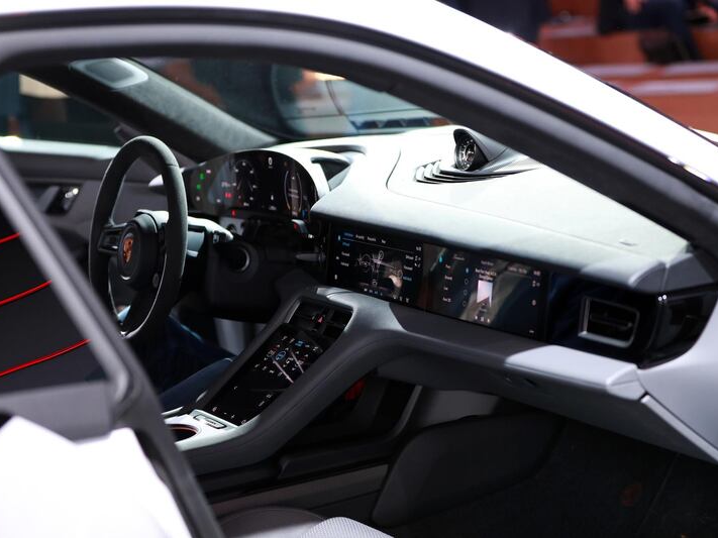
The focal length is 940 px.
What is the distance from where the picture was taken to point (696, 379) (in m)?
1.24

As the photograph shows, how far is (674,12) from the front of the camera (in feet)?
23.7

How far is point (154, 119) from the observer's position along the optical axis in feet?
7.47

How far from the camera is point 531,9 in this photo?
14.9 ft

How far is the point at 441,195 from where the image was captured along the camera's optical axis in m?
1.65

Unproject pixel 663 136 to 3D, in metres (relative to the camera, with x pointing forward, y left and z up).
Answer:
(1.10, -0.36, 0.16)

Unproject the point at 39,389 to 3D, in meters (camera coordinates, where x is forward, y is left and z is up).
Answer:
(0.76, 0.26, -0.10)

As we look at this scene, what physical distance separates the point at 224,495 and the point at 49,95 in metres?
1.49

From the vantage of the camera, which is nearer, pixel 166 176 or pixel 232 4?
pixel 232 4

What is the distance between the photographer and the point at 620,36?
297 inches

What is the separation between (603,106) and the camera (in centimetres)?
106

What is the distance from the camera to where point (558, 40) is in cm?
797

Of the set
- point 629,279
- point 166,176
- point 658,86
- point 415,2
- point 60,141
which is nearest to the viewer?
point 415,2

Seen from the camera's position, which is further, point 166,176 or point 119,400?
point 166,176

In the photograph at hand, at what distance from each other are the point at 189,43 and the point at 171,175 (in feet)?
3.25

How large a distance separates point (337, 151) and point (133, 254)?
0.49 meters

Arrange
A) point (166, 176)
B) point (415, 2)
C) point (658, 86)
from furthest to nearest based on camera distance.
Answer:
point (658, 86) → point (166, 176) → point (415, 2)

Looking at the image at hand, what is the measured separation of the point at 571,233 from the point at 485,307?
208 millimetres

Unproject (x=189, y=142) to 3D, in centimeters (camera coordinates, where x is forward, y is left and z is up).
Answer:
(228, 41, 31)

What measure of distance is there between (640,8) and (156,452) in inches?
286

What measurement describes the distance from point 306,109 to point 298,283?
1.82 ft

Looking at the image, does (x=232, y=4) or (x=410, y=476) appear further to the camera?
(x=410, y=476)

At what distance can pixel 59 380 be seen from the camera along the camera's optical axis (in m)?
0.77
